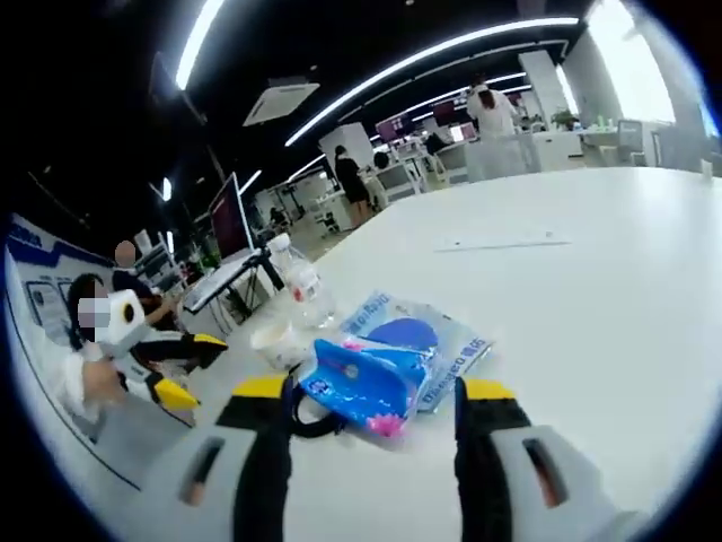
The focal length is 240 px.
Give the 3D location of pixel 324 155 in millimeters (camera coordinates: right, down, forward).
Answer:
(-1153, -2905, 5181)

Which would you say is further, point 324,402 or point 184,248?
point 184,248

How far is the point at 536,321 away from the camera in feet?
0.74

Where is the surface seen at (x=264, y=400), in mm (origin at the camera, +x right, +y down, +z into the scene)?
(-42, 49, 76)

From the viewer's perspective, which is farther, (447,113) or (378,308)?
(447,113)

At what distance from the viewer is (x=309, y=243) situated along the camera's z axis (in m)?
4.95

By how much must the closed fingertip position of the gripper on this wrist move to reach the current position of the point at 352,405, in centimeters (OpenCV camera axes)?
(-3.0, 7.5, 8.0)

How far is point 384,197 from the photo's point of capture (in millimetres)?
3039

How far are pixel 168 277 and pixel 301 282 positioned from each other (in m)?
4.95

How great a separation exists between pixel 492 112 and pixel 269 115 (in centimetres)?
300.6

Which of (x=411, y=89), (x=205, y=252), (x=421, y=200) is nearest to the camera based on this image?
(x=421, y=200)

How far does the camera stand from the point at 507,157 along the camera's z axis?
99.9 cm

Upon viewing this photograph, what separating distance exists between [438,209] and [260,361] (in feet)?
2.24

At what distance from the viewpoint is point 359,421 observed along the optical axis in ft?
0.63

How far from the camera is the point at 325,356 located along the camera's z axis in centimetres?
24.9

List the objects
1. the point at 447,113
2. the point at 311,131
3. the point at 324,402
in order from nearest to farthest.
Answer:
the point at 324,402, the point at 447,113, the point at 311,131

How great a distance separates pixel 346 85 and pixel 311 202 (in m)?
2.67

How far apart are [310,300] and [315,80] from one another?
380.3 centimetres

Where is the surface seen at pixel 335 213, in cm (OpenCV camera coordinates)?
(-70.3, -117.9, 449.2)

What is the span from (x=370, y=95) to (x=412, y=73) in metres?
1.08

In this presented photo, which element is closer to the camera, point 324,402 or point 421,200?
point 324,402

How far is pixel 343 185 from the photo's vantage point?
3554 mm

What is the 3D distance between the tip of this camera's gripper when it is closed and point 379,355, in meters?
0.12

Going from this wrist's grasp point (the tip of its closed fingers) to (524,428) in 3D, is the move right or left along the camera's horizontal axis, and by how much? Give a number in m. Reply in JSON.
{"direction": "right", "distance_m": 0.042}

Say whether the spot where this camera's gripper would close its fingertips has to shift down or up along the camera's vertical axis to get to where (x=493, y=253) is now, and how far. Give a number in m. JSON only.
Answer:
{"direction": "up", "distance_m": 0.093}

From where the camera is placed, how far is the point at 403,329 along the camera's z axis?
30.5 cm

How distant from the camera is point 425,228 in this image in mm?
638
